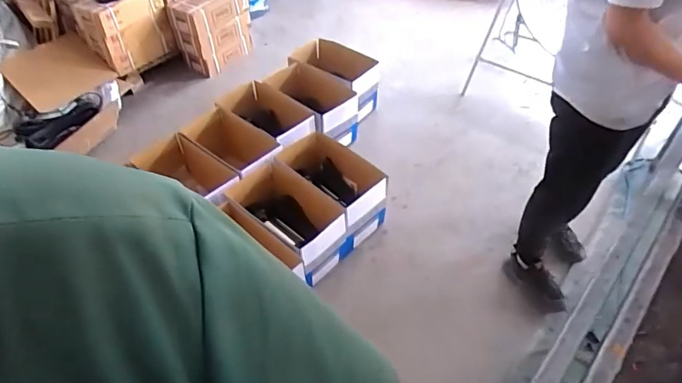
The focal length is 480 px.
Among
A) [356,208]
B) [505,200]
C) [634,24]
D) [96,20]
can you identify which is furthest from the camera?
[96,20]

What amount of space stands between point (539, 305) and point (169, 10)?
2189 millimetres

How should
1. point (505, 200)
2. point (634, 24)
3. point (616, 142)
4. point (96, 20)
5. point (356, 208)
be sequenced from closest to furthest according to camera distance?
point (634, 24) → point (616, 142) → point (356, 208) → point (505, 200) → point (96, 20)

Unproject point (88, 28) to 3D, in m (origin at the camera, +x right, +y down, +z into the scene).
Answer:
(-1.244, -0.806, 2.354)

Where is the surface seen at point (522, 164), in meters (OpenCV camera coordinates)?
(0.788, -0.118, 2.072)

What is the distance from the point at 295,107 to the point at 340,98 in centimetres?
20.5

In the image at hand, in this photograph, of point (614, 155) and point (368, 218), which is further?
point (368, 218)

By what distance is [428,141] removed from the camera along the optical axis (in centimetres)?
222.4

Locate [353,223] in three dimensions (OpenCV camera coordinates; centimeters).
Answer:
(4.5, 11.8, 174.5)

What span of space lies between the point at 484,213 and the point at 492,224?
6.3 centimetres

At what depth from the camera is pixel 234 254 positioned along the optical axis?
224 mm

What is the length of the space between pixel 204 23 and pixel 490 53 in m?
1.514

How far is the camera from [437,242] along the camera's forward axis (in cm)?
200.0

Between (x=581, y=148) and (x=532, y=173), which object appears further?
(x=532, y=173)

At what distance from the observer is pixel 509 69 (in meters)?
2.483

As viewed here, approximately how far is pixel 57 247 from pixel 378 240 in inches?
68.21

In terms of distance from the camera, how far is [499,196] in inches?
80.45

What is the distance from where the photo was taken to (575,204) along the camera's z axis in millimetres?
1516

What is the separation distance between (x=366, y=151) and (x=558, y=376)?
1.558 meters

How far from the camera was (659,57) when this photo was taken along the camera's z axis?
3.728 feet

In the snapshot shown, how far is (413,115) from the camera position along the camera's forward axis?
2.299m

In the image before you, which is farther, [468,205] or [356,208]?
[468,205]

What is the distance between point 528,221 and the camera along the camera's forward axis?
1.626 metres
